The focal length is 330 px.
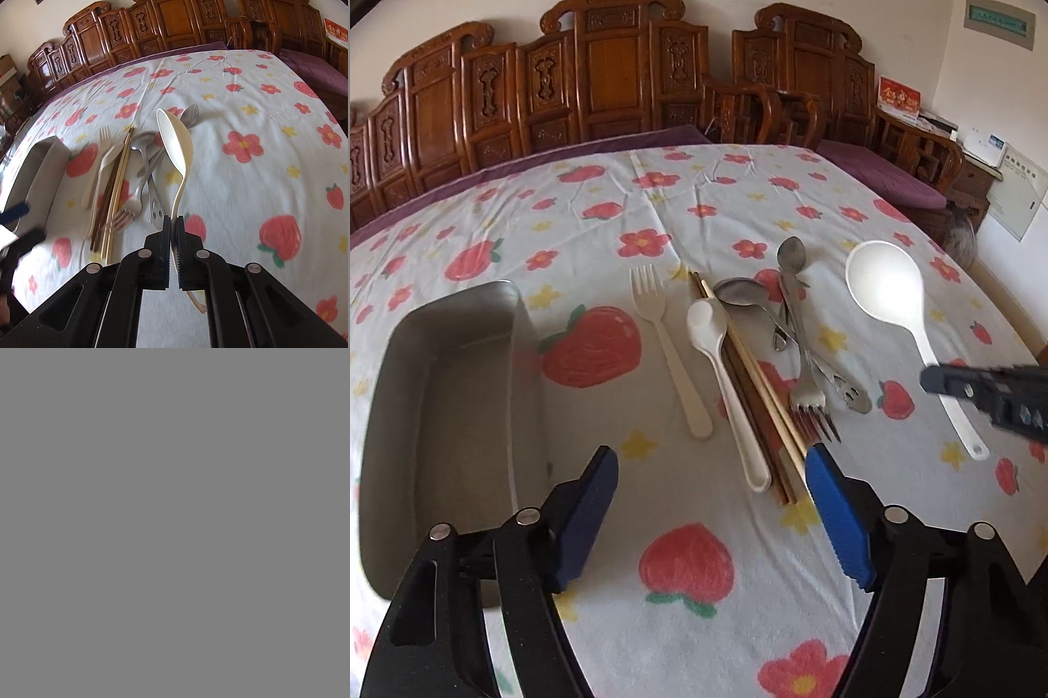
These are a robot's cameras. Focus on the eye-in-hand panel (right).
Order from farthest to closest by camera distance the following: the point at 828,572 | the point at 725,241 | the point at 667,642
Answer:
1. the point at 725,241
2. the point at 828,572
3. the point at 667,642

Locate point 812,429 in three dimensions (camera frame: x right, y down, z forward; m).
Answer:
(0.073, 0.051, 0.201)

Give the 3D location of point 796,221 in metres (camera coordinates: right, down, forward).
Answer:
(0.119, -0.160, 0.376)

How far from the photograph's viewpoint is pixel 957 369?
0.15 meters

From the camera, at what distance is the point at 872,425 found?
0.669 feet

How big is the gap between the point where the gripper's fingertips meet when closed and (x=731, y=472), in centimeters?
6.4

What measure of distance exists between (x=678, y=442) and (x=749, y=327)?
4.29 inches

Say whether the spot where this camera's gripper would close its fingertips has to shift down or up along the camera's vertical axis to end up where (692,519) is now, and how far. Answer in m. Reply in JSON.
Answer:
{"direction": "down", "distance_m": 0.052}

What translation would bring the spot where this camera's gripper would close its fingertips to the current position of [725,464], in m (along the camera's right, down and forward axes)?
(0.010, 0.027, 0.057)

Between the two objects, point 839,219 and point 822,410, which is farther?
point 839,219

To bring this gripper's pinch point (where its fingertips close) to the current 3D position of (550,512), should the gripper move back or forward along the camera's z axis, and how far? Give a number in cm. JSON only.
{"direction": "back", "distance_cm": 5.5}

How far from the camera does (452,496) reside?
0.15 meters

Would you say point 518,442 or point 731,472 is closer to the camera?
point 518,442

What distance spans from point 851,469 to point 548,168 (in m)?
0.64

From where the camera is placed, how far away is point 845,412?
0.689 feet

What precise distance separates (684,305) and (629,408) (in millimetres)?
101

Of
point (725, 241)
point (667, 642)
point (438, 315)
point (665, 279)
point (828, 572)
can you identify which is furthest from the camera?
point (725, 241)

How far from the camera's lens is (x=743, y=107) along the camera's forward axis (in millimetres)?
724

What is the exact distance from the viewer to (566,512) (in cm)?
7.3

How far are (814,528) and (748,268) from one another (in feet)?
0.75

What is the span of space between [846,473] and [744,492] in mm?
67

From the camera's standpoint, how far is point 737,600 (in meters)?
0.13

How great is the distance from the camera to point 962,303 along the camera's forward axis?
307 mm

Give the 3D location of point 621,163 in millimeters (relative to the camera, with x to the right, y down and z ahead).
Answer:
(-136, -318, 492)

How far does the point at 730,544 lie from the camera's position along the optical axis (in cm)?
15.5

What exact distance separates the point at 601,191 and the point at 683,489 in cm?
40.5
